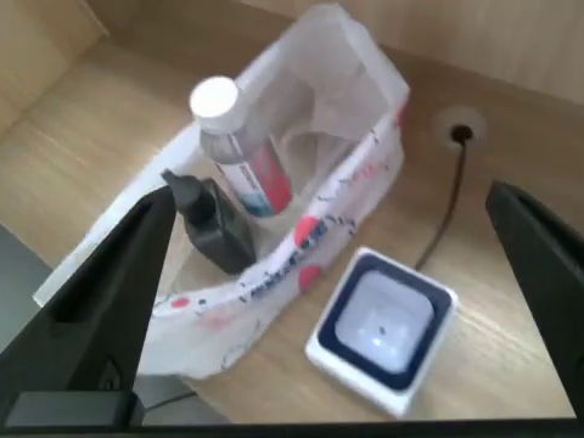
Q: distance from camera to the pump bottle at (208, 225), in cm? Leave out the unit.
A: 36.7
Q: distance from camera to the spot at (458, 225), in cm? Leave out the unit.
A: 39.2
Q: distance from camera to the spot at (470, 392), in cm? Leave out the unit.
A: 32.3
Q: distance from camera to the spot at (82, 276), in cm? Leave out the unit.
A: 8.7
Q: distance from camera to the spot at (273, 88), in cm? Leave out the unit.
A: 37.9
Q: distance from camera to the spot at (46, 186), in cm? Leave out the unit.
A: 51.7
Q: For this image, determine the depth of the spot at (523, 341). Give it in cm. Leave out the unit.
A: 33.4
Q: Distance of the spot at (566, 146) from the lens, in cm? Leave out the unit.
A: 40.8
